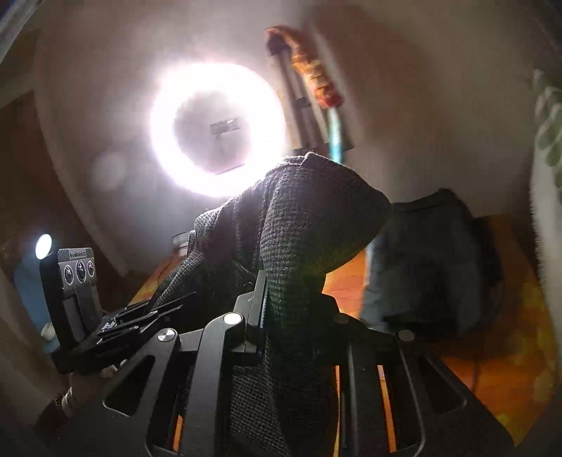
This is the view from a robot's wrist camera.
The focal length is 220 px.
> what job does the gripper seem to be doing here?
It seems to be handling a piece of dark cloth, maybe to fold or move it.
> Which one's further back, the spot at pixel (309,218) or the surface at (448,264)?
the surface at (448,264)
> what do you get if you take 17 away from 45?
45 minus 17 is 28.
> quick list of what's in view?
dark cloth, glowing ring light, black gripper parts, dark grey bundle, orange patterned surface
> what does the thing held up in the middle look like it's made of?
dark textured woven or knit fabric
